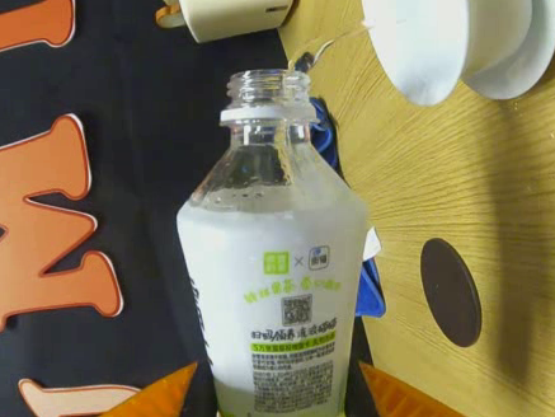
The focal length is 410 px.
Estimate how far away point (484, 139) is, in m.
0.186
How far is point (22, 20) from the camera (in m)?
0.566
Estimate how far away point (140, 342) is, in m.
0.580
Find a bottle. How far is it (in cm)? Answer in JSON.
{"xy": [271, 218], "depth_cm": 9.5}
